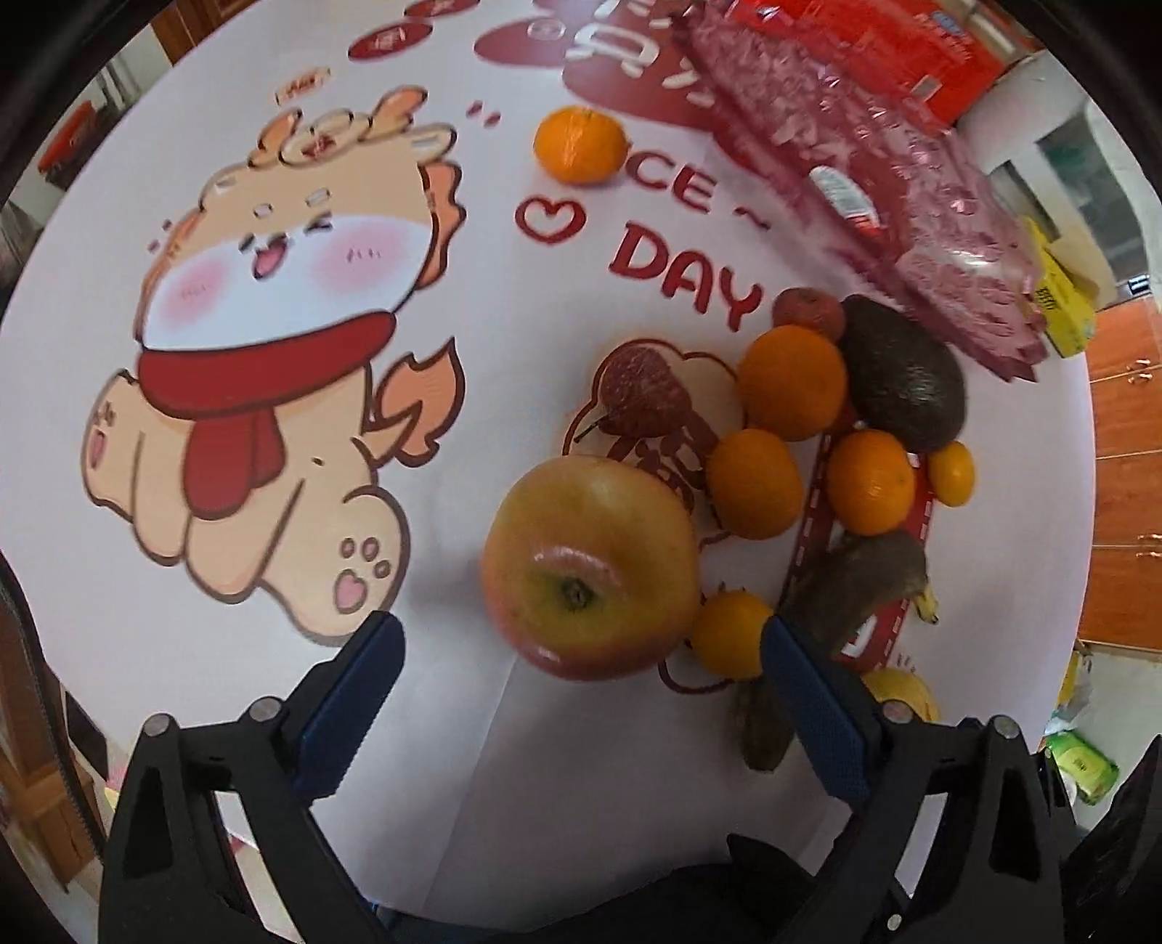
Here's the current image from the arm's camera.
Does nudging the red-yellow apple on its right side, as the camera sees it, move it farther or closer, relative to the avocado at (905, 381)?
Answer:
Farther
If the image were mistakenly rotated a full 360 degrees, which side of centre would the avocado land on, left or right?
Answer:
Right
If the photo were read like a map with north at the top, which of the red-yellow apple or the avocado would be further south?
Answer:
The red-yellow apple
